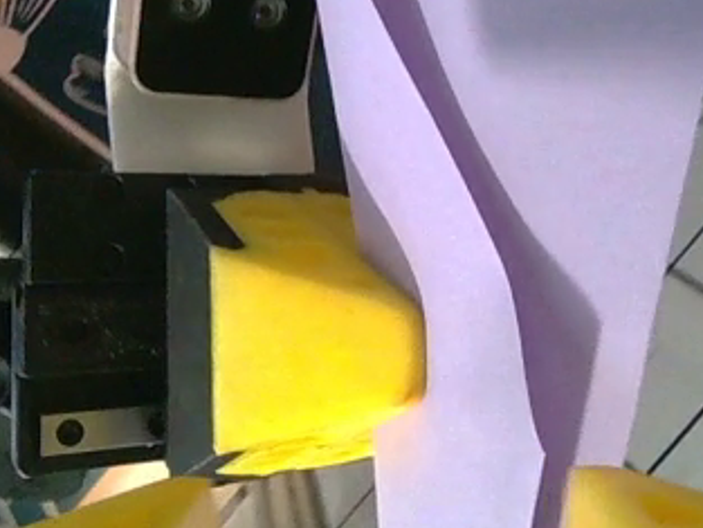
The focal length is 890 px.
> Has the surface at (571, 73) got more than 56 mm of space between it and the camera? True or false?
true
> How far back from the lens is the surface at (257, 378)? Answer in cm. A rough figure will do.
14 cm
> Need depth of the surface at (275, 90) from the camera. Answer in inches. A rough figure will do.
8 in
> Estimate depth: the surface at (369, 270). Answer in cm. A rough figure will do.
15 cm
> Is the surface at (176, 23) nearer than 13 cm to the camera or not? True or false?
false
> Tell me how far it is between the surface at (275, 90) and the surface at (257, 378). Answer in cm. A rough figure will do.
9 cm
